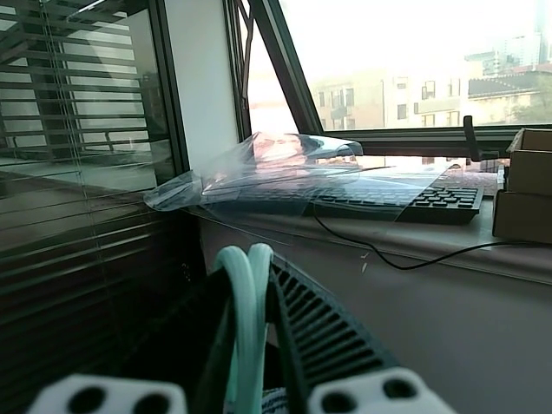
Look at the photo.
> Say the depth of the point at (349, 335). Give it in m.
0.10
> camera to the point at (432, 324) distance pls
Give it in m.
0.52
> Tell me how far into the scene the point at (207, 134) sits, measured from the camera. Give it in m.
0.75
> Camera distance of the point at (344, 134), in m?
0.84
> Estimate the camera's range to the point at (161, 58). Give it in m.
0.67
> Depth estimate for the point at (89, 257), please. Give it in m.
0.64
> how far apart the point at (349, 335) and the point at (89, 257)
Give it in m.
0.63
